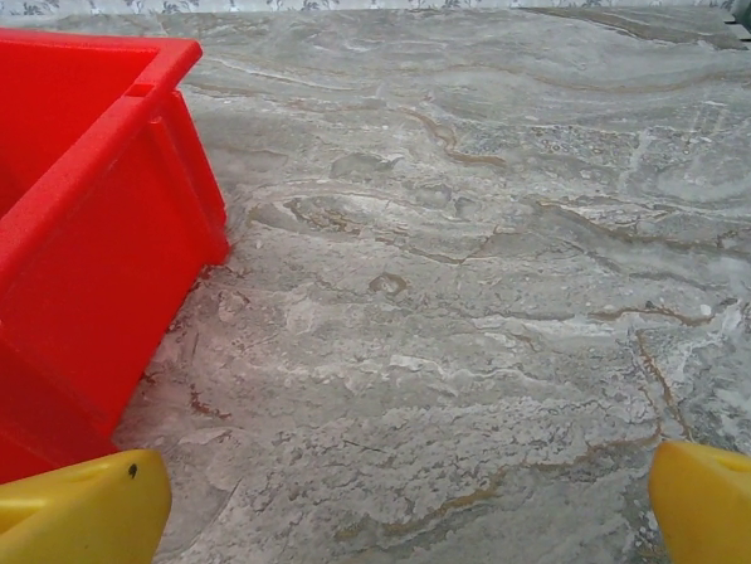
* **required gripper move to reach the red tray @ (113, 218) (centimeters; count right and up and forward as positive):** -8.7, 2.8, 7.1
